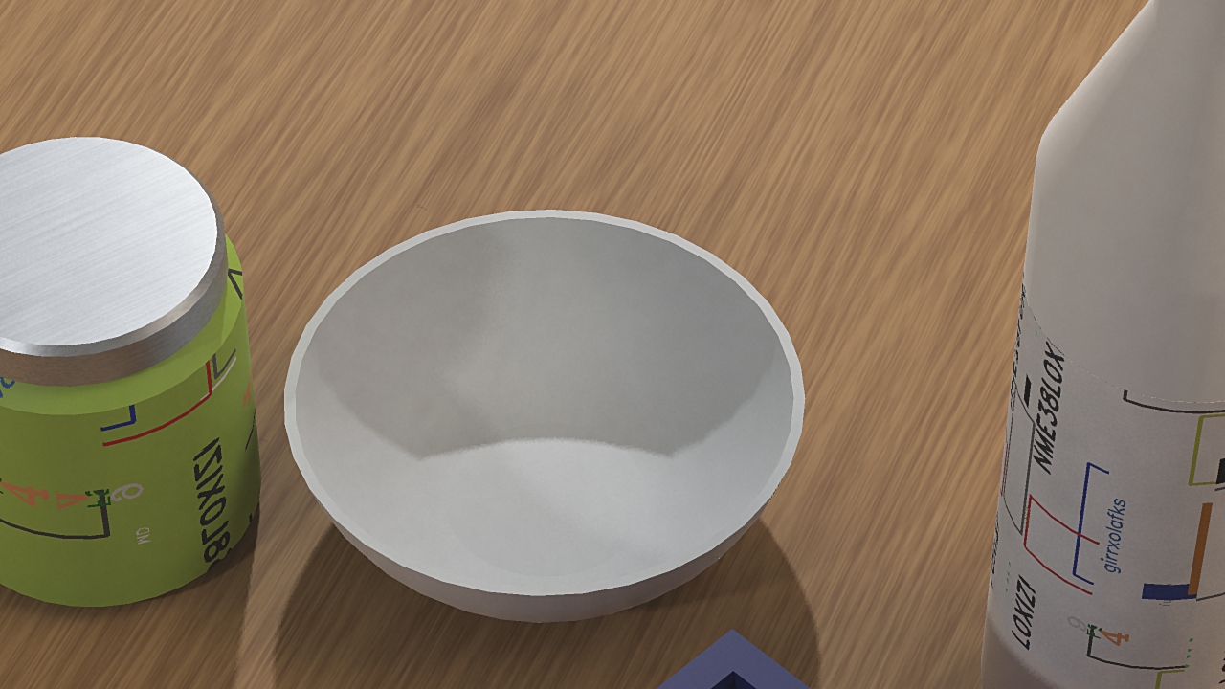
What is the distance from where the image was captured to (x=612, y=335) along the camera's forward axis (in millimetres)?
1125

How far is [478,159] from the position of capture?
1198mm

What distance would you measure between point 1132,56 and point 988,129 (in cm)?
31.1

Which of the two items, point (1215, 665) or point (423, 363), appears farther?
point (423, 363)

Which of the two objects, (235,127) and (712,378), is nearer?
(712,378)

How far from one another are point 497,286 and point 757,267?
3.41 inches

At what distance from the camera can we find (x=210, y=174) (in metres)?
1.194

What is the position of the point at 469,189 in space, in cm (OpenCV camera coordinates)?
(-4.2, -4.6, 119.0)

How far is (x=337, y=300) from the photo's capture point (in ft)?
3.592

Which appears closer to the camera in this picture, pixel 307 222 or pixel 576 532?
pixel 576 532

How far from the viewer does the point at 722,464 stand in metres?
1.097

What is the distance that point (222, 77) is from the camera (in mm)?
1222

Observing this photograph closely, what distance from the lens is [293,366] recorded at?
107.8 cm

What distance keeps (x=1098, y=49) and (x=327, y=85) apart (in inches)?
9.26

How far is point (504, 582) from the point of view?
3.548 feet

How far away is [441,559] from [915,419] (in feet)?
0.466

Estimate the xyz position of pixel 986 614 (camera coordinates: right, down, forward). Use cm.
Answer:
(9.8, 7.1, 105.4)
